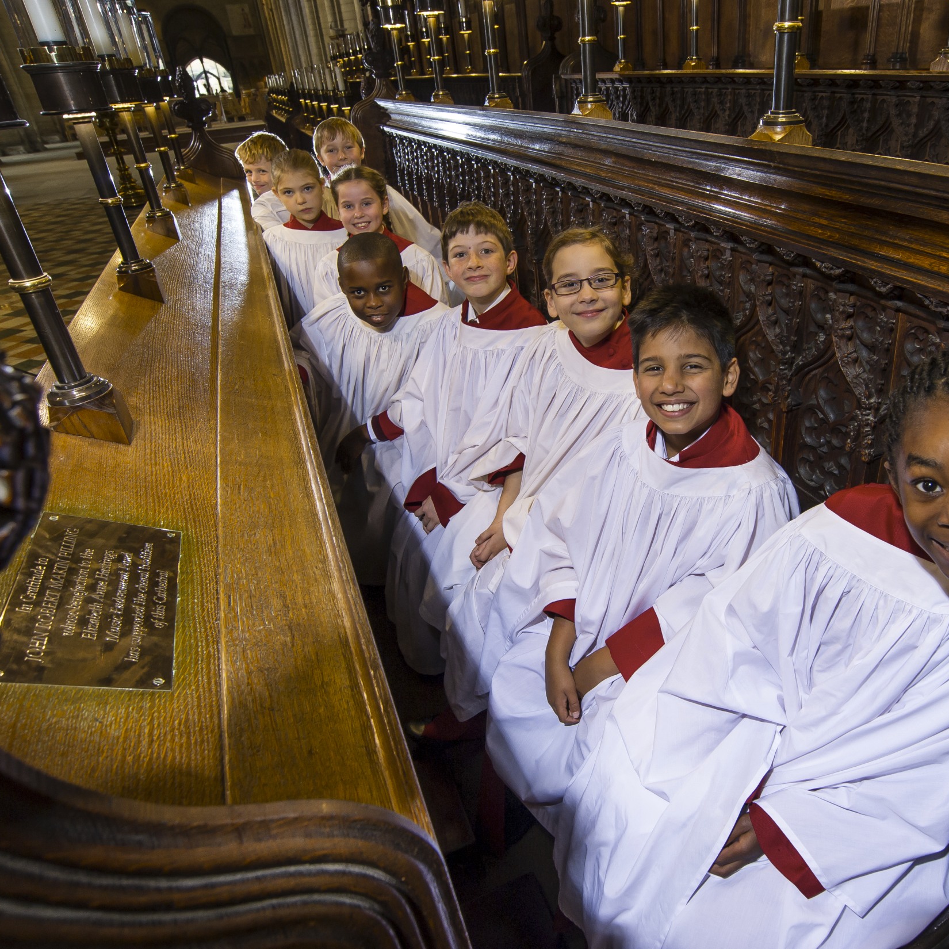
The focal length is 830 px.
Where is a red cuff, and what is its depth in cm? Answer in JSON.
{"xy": [784, 853], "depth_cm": 84.3}
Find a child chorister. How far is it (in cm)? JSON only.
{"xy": [627, 544], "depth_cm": 116.7}
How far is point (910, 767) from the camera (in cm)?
84.4
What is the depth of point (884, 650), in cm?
84.5
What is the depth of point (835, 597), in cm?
87.2
